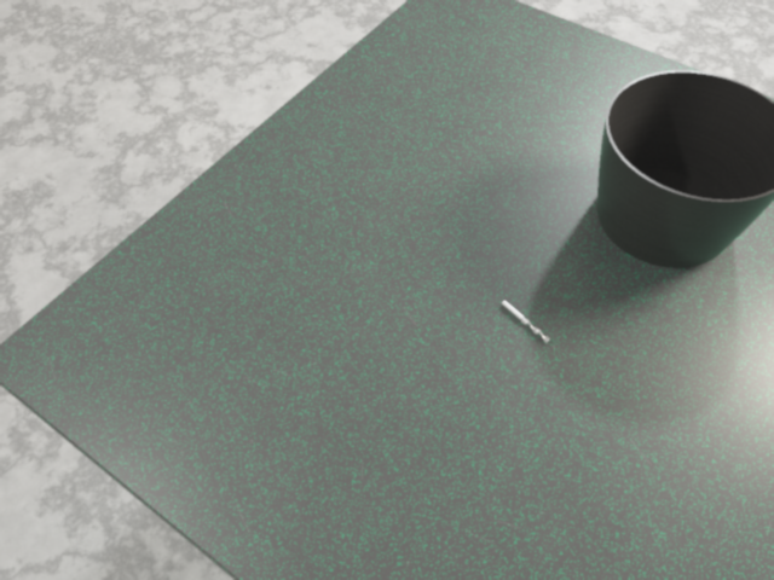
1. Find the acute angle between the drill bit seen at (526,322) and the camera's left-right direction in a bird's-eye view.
approx. 49°
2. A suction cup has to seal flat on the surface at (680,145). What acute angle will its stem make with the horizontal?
approx. 10°
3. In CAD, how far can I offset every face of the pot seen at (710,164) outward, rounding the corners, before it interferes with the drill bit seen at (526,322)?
approx. 17.4 cm
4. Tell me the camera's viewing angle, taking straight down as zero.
approx. 35°
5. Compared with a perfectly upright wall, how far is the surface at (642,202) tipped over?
approx. 7°
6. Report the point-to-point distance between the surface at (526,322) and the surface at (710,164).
approx. 36.8 cm
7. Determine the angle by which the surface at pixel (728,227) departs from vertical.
approx. 8°
